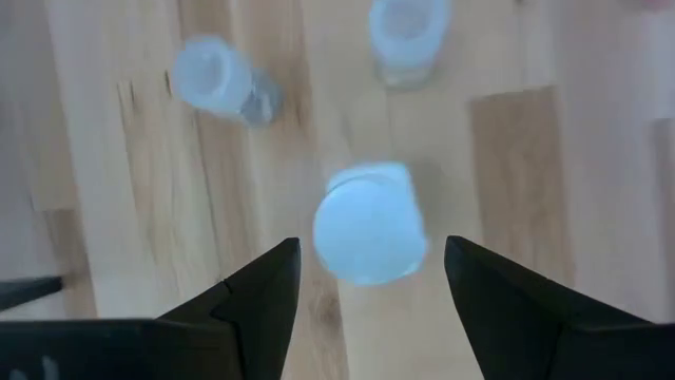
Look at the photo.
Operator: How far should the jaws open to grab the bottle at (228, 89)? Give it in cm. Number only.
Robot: 2.9
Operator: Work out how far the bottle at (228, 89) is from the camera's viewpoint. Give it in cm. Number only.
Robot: 15.3
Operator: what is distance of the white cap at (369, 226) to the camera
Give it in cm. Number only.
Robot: 12.1
